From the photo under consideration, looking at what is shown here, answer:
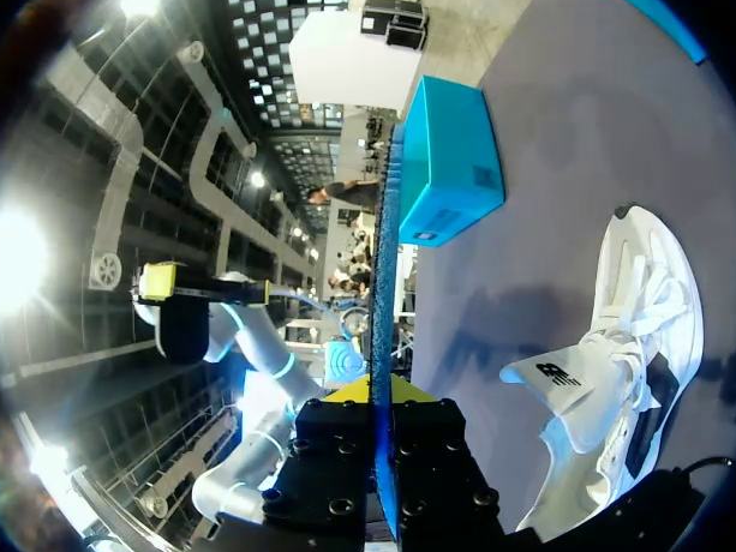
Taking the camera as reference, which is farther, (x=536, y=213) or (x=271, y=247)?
(x=271, y=247)

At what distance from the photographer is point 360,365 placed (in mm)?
3090

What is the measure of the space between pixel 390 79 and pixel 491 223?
5.592 meters

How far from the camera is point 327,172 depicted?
7.677 meters

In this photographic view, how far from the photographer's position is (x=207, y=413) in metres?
5.386

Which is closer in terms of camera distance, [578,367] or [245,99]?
[578,367]

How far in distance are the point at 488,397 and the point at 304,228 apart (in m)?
8.107

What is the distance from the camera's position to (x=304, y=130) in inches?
270.10

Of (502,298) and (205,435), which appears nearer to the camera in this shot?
(502,298)

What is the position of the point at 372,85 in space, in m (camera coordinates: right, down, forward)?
(0.041, -4.205, 4.425)

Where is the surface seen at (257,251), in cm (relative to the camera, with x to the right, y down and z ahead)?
(-353.3, -79.7, 751.6)

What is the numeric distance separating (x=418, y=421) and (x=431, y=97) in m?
0.519

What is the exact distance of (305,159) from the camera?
7.462m

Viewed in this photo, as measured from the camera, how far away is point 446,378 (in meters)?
0.586

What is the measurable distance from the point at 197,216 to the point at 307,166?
3946mm

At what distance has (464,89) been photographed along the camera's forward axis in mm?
407

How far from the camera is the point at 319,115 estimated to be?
20.726 feet
